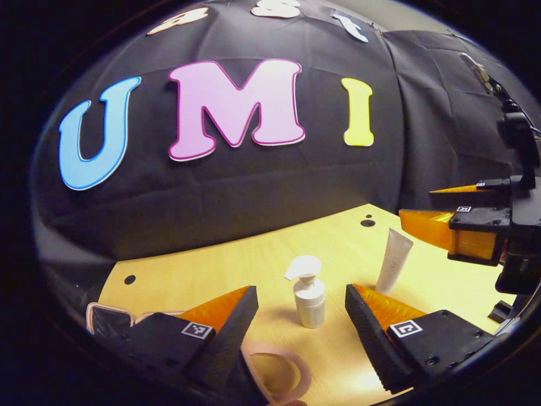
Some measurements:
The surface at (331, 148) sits 0.531 m from the camera.
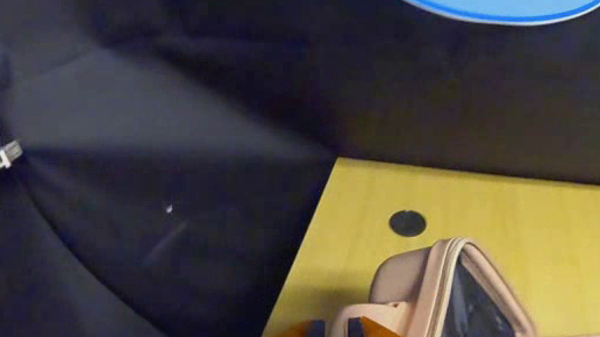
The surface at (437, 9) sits 0.320 m from the camera.
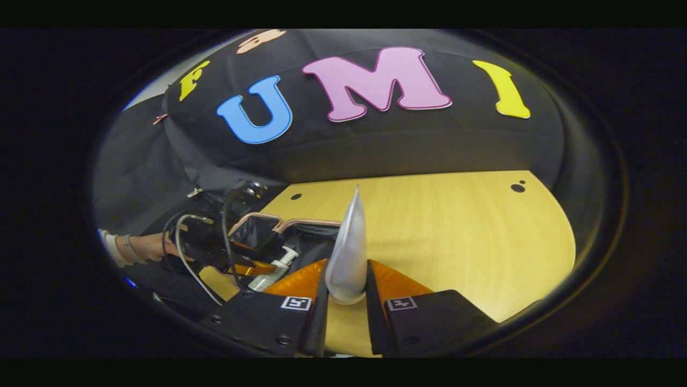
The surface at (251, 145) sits 0.571 m from the camera.
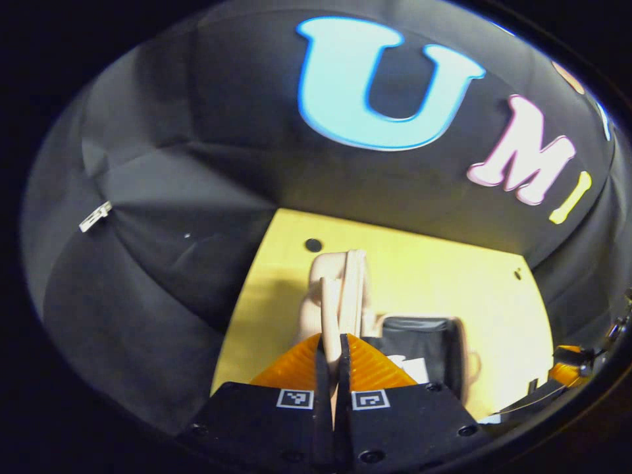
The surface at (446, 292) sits 0.536 m from the camera.
